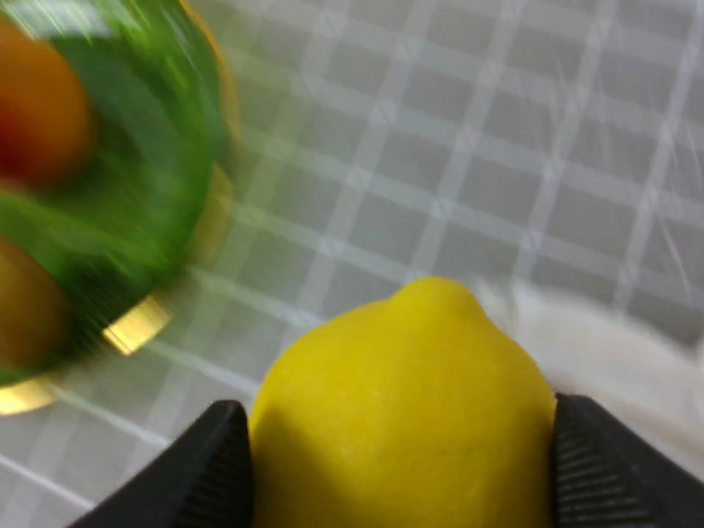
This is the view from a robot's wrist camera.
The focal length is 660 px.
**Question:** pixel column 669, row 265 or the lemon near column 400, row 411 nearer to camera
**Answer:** the lemon near column 400, row 411

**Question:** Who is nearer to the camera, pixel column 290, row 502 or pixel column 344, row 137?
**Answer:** pixel column 290, row 502

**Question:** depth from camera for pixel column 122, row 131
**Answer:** 37.6 centimeters

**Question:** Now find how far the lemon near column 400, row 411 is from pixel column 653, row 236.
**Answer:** 27.0 centimeters

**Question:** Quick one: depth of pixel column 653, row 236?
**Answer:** 32.5 centimeters

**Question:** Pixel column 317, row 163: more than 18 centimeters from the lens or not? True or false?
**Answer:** true

